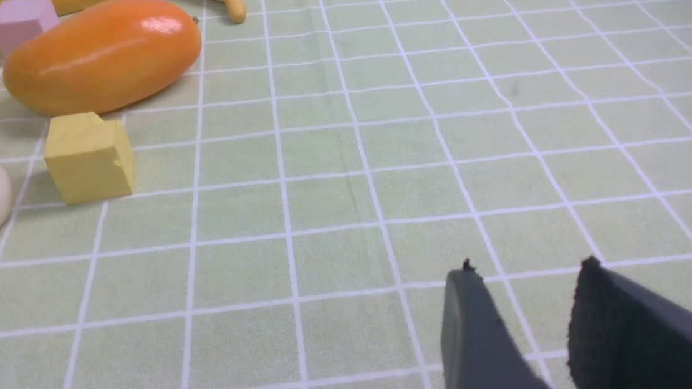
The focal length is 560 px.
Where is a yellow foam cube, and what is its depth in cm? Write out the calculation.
Pixel: (89, 156)
Edges: (83, 113), (95, 201)
Size in pixels = √((95 - 83)² + (201 - 113)²) = 89 px
Physical size ≈ 4.8 cm
Depth = focal length · physical size / size in pixels = 560 · 4.8 / 89 = 30.2 cm
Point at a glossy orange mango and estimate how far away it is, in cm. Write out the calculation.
Pixel: (116, 53)
Edges: (13, 95), (194, 21)
Size in pixels = √((194 - 13)² + (95 - 21)²) = 196 px
Physical size ≈ 12.0 cm
Depth = focal length · physical size / size in pixels = 560 · 12.0 / 196 = 34.3 cm
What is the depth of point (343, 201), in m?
0.30
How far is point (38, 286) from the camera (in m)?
0.27
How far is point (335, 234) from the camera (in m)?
0.29
